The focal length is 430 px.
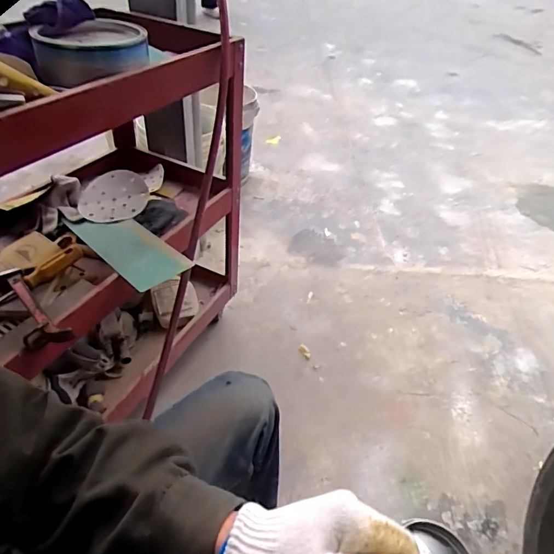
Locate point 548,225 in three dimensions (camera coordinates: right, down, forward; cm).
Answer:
(122.5, -23.1, 191.6)

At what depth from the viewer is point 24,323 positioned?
0.660 m

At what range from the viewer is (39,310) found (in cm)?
63.0

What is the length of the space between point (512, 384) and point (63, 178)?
4.110 ft

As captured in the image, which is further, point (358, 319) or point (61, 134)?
point (358, 319)

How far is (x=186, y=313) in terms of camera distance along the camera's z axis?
3.497 ft

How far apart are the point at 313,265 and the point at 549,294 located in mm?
866

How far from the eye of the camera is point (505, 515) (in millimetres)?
928

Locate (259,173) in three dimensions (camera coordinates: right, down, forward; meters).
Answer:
(-0.083, -0.479, 1.975)

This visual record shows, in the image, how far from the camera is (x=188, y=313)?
106.6 centimetres

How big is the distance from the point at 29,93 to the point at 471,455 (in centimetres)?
112.8

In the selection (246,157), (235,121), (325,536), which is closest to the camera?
(325,536)

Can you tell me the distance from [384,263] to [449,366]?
0.473 metres

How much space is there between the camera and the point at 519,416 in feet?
3.675

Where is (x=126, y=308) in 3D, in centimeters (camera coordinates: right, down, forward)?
(-38.1, 8.0, 107.8)

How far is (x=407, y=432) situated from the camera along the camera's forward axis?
1062 mm

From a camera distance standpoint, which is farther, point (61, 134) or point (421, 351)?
point (421, 351)

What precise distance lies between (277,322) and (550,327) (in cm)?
91.4

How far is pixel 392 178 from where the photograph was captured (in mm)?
2118

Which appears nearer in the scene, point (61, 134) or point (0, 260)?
point (61, 134)

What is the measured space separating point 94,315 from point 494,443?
3.187ft

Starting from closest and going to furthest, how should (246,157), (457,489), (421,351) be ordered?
(457,489), (421,351), (246,157)

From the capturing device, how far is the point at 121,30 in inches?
23.84
